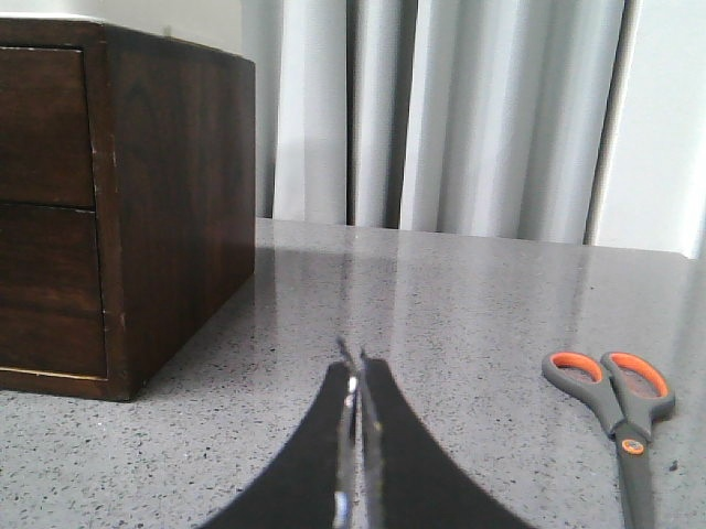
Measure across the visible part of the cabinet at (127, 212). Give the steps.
Physical span ≈ 20.4 cm
Edges: (127, 29), (127, 400)
Apparent span = 400 - 29 = 371 px
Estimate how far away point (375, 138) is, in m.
0.733
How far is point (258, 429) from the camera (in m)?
0.300
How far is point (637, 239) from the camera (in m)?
0.733
